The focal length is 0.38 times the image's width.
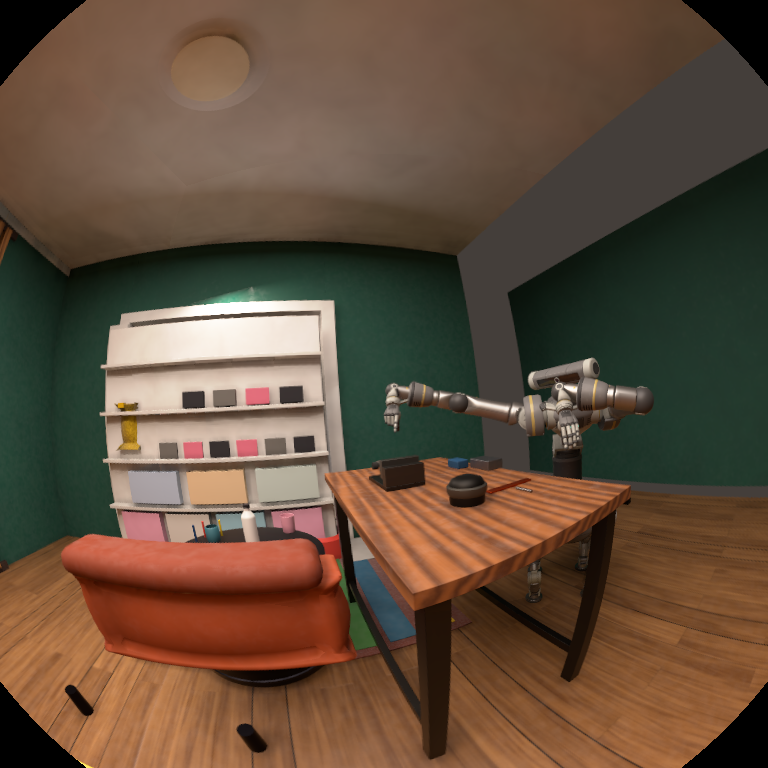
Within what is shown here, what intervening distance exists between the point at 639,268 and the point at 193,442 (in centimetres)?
456.4

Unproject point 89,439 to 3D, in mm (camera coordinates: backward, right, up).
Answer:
(-1715, -2767, -521)

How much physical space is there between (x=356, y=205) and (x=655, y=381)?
3448 mm

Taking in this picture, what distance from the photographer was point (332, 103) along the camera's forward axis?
44.63 inches

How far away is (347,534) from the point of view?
4.622 ft

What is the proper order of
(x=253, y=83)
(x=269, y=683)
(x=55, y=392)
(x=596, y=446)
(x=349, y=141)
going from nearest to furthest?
(x=269, y=683), (x=253, y=83), (x=349, y=141), (x=55, y=392), (x=596, y=446)

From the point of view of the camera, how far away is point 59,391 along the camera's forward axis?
1.620 meters

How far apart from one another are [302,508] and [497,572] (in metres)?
1.881

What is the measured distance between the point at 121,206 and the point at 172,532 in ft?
8.706

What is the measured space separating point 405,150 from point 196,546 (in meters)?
2.359

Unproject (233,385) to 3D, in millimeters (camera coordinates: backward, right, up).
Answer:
(-2015, -1138, -11)

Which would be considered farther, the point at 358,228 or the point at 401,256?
the point at 401,256

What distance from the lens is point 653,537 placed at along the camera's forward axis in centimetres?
122.5

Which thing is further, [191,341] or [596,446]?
[596,446]

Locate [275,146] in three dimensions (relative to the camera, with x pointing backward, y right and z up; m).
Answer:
(-1.397, -0.720, 1.575)

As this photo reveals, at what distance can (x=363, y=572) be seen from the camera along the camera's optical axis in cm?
172.1

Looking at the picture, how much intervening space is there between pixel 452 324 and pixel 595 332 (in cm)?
186.4

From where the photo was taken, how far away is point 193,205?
1728 mm

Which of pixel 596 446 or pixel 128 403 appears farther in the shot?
pixel 596 446

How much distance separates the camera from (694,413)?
1.687 m

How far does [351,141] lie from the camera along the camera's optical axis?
1.471 metres

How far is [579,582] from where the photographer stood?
1141mm

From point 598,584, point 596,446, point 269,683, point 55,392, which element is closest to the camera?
point 598,584
